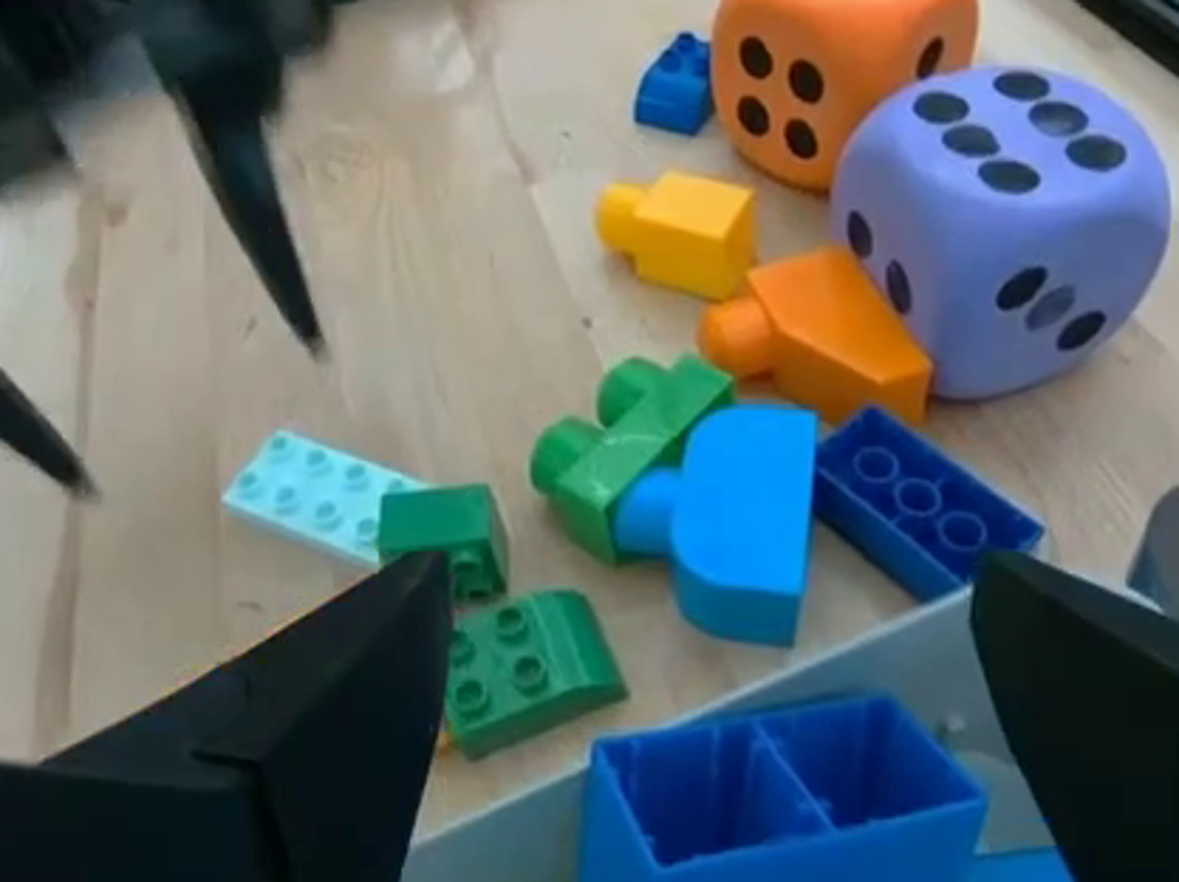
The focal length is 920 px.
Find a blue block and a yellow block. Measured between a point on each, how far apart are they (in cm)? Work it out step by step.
Blue block: at (778, 784), depth ≈ 15.8 cm
Yellow block: at (685, 219), depth ≈ 33.4 cm
Difference in the image plane ≈ 13.9 cm
Depth difference = 33.4 − 15.8 = 17.6 cm
Distance = √(difference in the image plane² + depth difference²) = √(13.9² + 17.6²) = 22.4 cm
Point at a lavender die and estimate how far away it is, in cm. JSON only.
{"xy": [1002, 216], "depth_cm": 25.4}
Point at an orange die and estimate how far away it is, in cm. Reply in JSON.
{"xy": [846, 43], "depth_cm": 32.6}
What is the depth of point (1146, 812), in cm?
7.7
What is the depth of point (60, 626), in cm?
28.3
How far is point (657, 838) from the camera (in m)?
0.165
